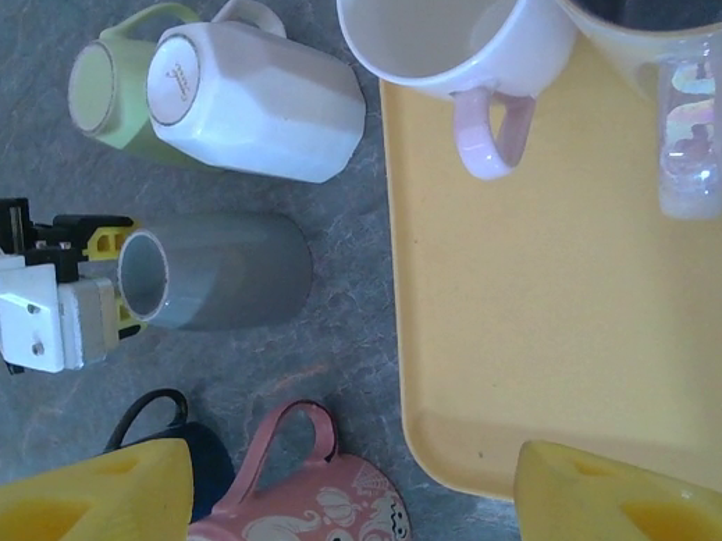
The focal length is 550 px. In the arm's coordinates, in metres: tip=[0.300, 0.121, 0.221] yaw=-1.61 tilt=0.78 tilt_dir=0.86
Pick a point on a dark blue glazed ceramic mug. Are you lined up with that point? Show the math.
Dark blue glazed ceramic mug: at (213, 467)
Where the gripper would land if lowered straight down: (619, 335)
Gap right in the image: about -0.279 m
Gap up in the image: about -0.123 m
Image right, in the arm's axes = (cos(yaw), sin(yaw)) = (cos(-1.61), sin(-1.61)) = (-0.039, -0.999)
Image up, in the arm's axes = (-sin(yaw), cos(yaw)) = (0.999, -0.039)
Move = gap right * image right + gap up * image up = -0.279 * (-0.039, -0.999) + (-0.123) * (0.999, -0.039) = (-0.112, 0.284) m
Goal = tip + move = (0.300, 0.121) + (-0.112, 0.284) = (0.188, 0.405) m
Distance to move = sqrt((-0.112)^2 + 0.284^2) = 0.305 m
Lined up (within 0.02 m)? 0.305 >= 0.02, so no
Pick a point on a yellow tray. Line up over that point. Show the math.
Yellow tray: at (575, 317)
Where the gripper would land if lowered straight down: (619, 335)
Gap right in the image: about -0.020 m
Gap up in the image: about 0.007 m
Image right, in the arm's axes = (cos(yaw), sin(yaw)) = (cos(-1.61), sin(-1.61)) = (-0.039, -0.999)
Image up, in the arm's axes = (-sin(yaw), cos(yaw)) = (0.999, -0.039)
Move = gap right * image right + gap up * image up = -0.020 * (-0.039, -0.999) + 0.007 * (0.999, -0.039) = (0.008, 0.020) m
Goal = tip + move = (0.300, 0.121) + (0.008, 0.020) = (0.308, 0.141) m
Distance to move = sqrt(0.008^2 + 0.020^2) = 0.022 m
Already lined up (within 0.02 m)? 0.022 >= 0.02, so no
